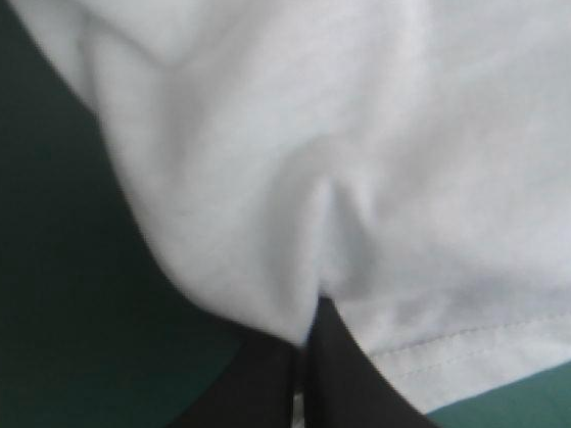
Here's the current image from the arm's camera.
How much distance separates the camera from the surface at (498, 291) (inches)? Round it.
Approximately 5 in.
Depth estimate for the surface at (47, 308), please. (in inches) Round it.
Depth: 4 in.
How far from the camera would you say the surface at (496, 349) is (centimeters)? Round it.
Close to 13 cm.
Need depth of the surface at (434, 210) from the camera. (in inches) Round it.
Its depth is about 4 in.
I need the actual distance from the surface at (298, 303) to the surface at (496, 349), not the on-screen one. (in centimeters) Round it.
Looks like 5 cm.
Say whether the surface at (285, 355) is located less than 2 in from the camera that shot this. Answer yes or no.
No
